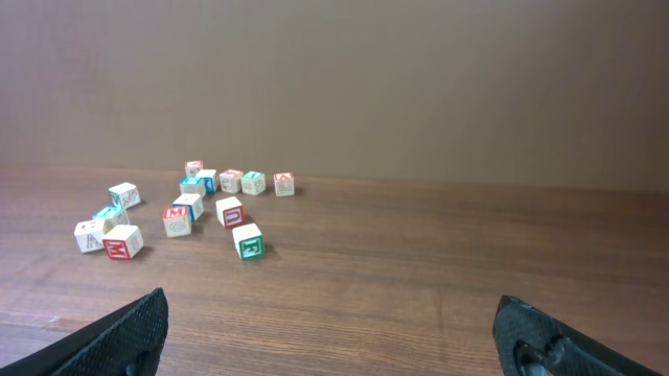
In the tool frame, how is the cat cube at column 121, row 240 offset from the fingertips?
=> left 0.254 m, then down 0.156 m, then forward 0.268 m
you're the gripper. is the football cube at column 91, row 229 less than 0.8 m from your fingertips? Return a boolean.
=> true
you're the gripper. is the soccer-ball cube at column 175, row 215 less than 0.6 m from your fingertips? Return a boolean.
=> true
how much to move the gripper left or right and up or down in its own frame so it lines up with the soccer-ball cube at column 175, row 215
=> left 0.213 m, then down 0.153 m
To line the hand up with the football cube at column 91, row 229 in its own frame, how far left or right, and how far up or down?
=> left 0.301 m, then down 0.151 m
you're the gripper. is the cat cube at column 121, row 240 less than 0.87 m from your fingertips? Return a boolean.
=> true
